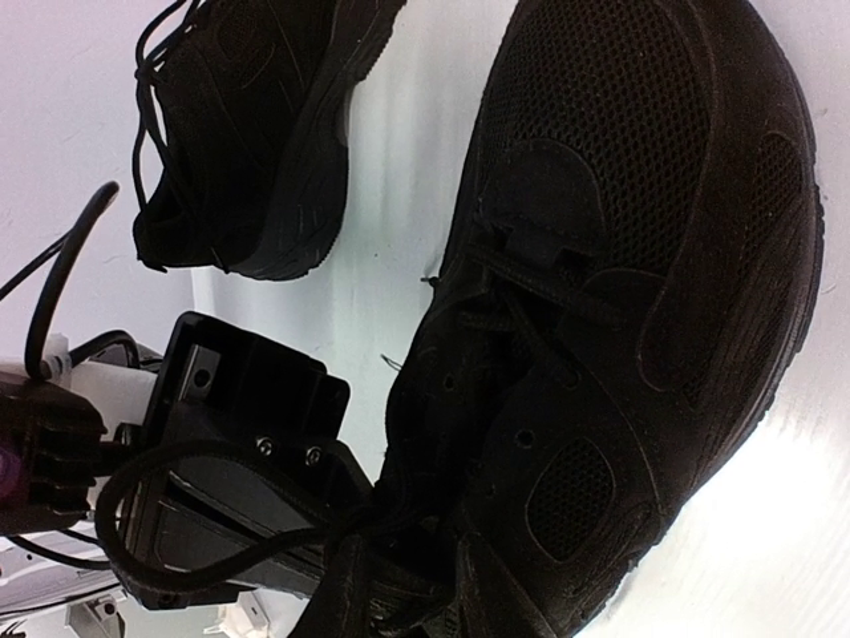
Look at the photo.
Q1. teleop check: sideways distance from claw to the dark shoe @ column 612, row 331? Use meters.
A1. right by 0.036 m

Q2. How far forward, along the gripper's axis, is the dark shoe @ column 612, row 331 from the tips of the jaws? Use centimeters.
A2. 1.1 cm

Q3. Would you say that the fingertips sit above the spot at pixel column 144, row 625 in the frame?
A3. yes

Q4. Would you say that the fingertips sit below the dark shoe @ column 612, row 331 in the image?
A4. yes

